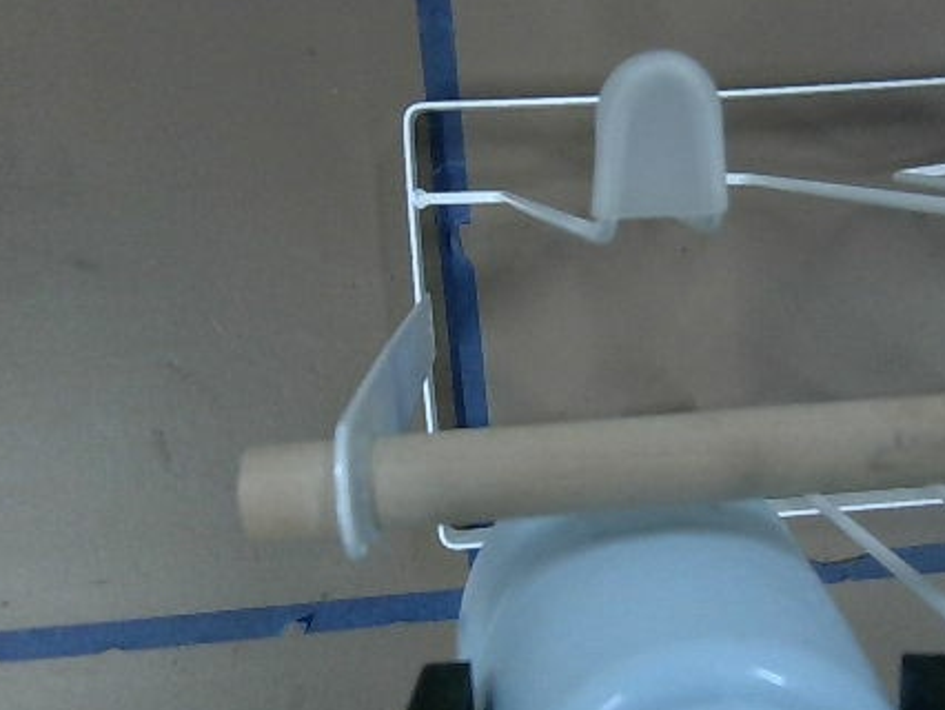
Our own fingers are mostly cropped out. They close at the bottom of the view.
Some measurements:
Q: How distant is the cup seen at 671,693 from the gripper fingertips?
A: 29 millimetres
